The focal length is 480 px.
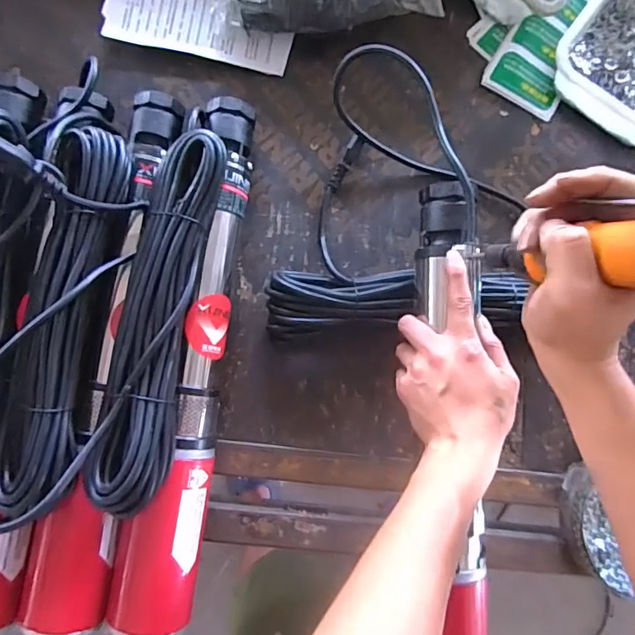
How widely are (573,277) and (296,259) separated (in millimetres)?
322

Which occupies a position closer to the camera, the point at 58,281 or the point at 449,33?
the point at 58,281

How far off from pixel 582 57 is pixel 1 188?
0.665 m

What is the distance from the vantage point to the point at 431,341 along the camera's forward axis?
44.6 centimetres

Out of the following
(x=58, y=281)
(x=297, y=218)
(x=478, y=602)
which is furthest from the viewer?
(x=297, y=218)

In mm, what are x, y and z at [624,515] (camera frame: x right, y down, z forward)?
(196, 126, 329)

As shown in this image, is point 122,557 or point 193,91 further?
point 193,91

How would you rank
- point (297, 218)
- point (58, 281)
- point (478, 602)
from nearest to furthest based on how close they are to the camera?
1. point (58, 281)
2. point (478, 602)
3. point (297, 218)

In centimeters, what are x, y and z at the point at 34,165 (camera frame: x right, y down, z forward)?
(-22.4, -12.0, 36.0)

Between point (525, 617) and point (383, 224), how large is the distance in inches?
54.07

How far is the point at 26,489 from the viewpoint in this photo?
38.0cm

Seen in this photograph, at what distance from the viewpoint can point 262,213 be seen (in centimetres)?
54.7

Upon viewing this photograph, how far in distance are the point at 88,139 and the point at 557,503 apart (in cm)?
60.3

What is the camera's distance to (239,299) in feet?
1.759

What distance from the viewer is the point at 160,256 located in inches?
16.86

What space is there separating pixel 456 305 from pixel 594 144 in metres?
0.329

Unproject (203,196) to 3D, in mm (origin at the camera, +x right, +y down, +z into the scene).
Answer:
(-107, -113, 435)

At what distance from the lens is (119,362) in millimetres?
413

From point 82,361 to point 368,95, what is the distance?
1.452ft

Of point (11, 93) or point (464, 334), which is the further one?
point (11, 93)

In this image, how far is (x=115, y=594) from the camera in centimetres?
43.8

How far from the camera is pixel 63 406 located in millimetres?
405

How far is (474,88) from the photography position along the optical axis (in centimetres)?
59.8
